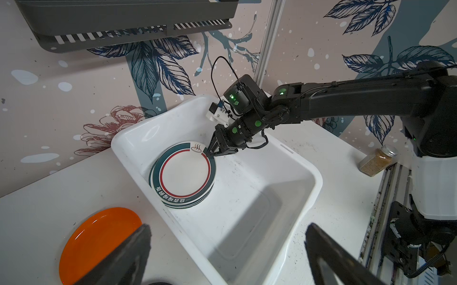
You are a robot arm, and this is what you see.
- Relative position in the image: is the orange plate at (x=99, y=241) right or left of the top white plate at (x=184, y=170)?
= left
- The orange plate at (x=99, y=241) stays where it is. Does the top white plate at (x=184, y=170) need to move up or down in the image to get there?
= down
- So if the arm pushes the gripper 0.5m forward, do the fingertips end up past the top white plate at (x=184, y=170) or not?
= Yes
